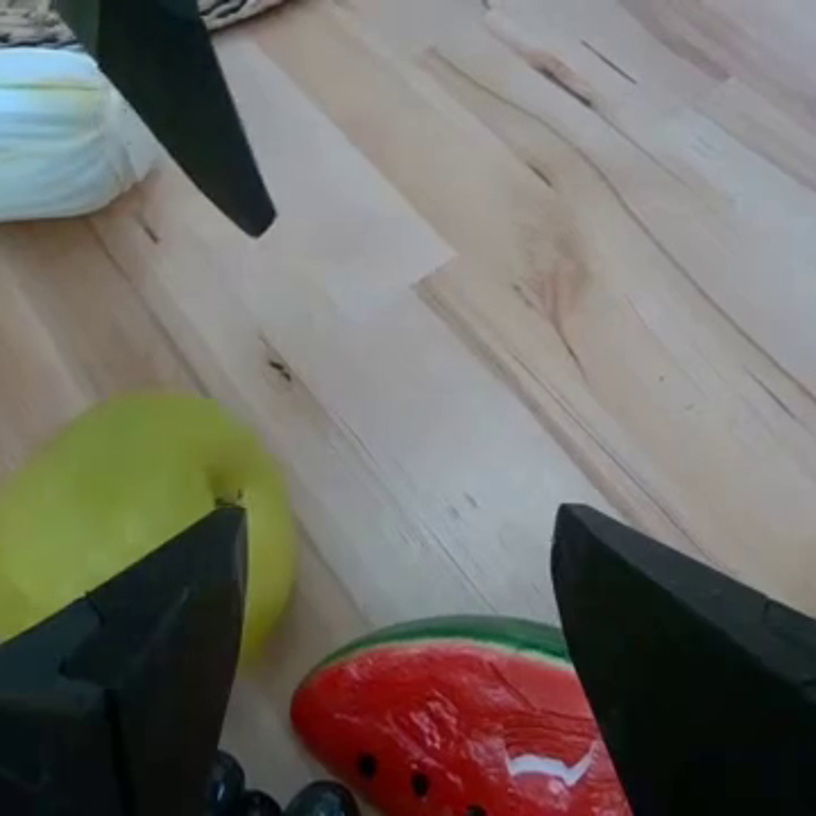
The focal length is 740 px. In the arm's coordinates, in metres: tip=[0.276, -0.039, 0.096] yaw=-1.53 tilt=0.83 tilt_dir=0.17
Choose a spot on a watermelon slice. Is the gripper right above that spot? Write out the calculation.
Watermelon slice: at (440, 712)
Spot straight below the gripper: (427, 626)
Offset right in the image ~ 0.001 m
Offset up in the image ~ -0.019 m
Image right, in the arm's axes = (cos(yaw), sin(yaw)) = (cos(-1.53), sin(-1.53)) = (0.041, -0.999)
Image up, in the arm's axes = (-sin(yaw), cos(yaw)) = (0.999, 0.041)
Move = offset right * image right + offset up * image up = 0.001 * (0.041, -0.999) + (-0.019) * (0.999, 0.041) = (-0.019, -0.002) m
New position = tip + move = (0.276, -0.039) + (-0.019, -0.002) = (0.257, -0.041) m
Distance to move = sqrt((-0.019)**2 + (-0.002)**2) = 0.019 m
Lined up (within 0.02 m)? 0.019 < 0.02, so yes
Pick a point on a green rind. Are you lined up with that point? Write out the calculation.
Green rind: at (520, 635)
Spot straight below the gripper: (427, 626)
Offset right in the image ~ 0.021 m
Offset up in the image ~ -0.003 m
Image right, in the arm's axes = (cos(yaw), sin(yaw)) = (cos(-1.53), sin(-1.53)) = (0.041, -0.999)
Image up, in the arm's axes = (-sin(yaw), cos(yaw)) = (0.999, 0.041)
Move = offset right * image right + offset up * image up = 0.021 * (0.041, -0.999) + (-0.003) * (0.999, 0.041) = (-0.002, -0.021) m
New position = tip + move = (0.276, -0.039) + (-0.002, -0.021) = (0.274, -0.060) m
Distance to move = sqrt((-0.002)**2 + (-0.021)**2) = 0.021 m
Lined up (within 0.02 m)? 0.021 >= 0.02, so no
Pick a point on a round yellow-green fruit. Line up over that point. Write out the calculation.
Round yellow-green fruit: at (157, 456)
Spot straight below the gripper: (427, 626)
Offset right in the image ~ -0.059 m
Offset up in the image ~ 0.033 m
Image right, in the arm's axes = (cos(yaw), sin(yaw)) = (cos(-1.53), sin(-1.53)) = (0.041, -0.999)
Image up, in the arm's axes = (-sin(yaw), cos(yaw)) = (0.999, 0.041)
Move = offset right * image right + offset up * image up = -0.059 * (0.041, -0.999) + 0.033 * (0.999, 0.041) = (0.031, 0.060) m
New position = tip + move = (0.276, -0.039) + (0.031, 0.060) = (0.307, 0.021) m
Distance to move = sqrt(0.031**2 + 0.060**2) = 0.068 m
Lined up already (within 0.02 m)? 0.068 >= 0.02, so no
